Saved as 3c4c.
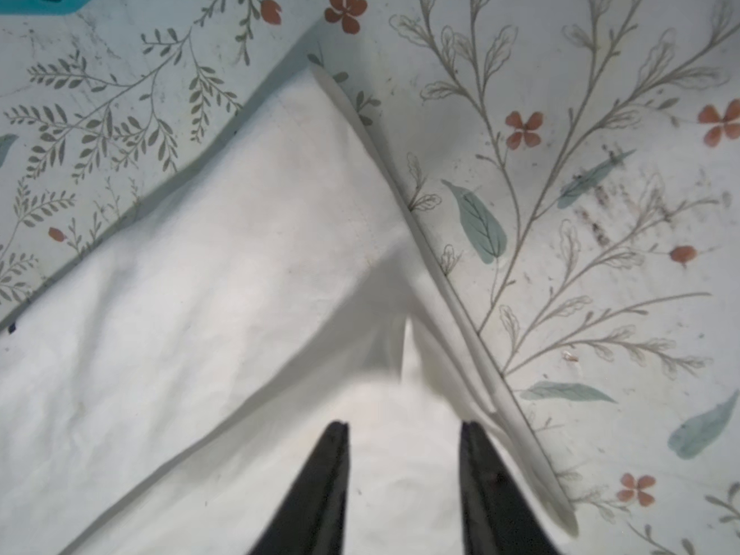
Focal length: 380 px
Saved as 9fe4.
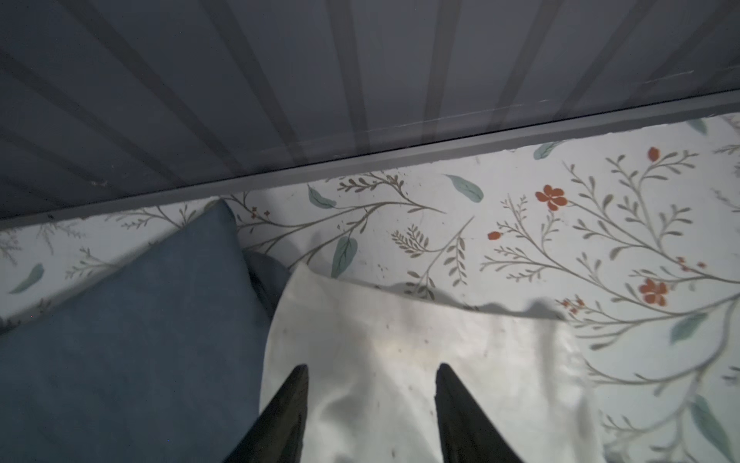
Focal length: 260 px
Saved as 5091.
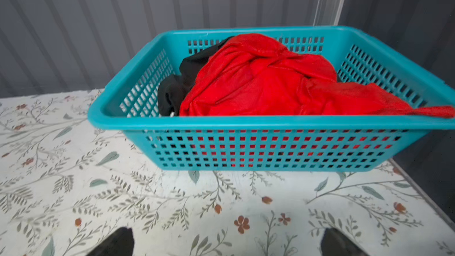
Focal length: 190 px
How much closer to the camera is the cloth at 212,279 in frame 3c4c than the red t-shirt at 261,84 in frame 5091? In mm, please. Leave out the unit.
113
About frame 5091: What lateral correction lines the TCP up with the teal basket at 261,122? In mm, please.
28 right
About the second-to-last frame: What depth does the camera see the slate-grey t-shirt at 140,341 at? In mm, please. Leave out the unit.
143
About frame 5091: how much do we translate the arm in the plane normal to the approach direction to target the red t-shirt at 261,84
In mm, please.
51 right, then 11 up
